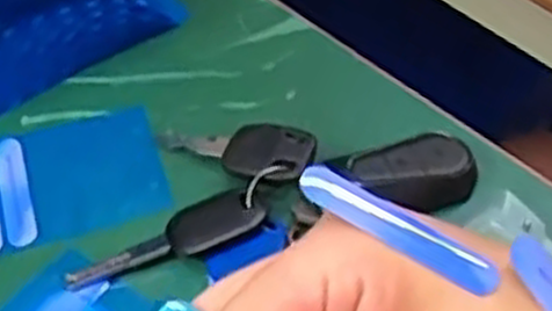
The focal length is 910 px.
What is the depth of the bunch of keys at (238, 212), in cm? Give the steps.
Endpoints: (66, 275), (474, 188)
True size ≈ 15.5 cm
Apparent size = √((474 - 66)² + (275 - 188)²) = 417 px
Depth = focal length × true size / apparent size = 910 × 15.5 / 417 = 33.8 cm
